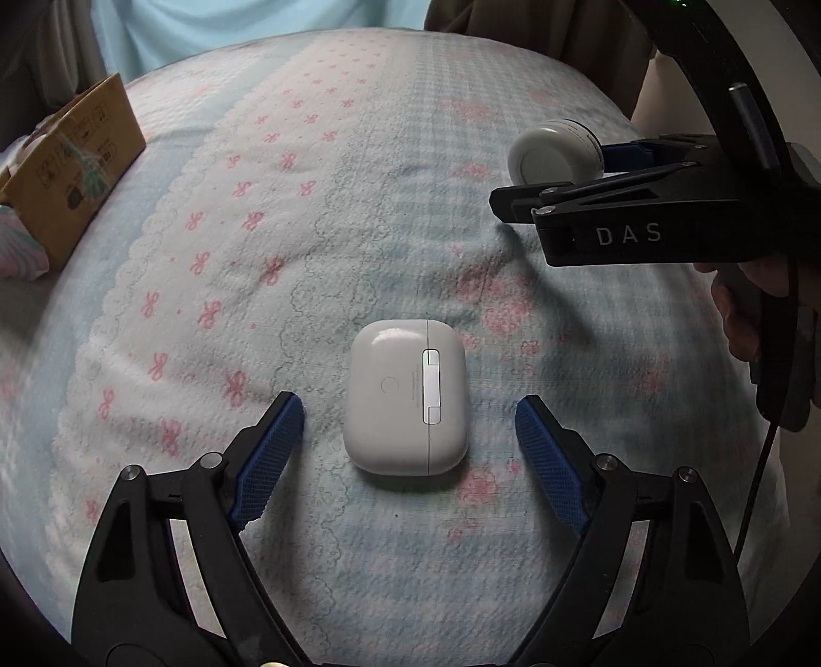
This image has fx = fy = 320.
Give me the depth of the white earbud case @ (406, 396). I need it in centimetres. 9.5 centimetres
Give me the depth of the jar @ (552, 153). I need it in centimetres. 13.8 centimetres
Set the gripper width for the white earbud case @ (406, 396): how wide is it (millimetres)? 40 millimetres
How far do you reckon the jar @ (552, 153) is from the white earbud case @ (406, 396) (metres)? 0.139 metres
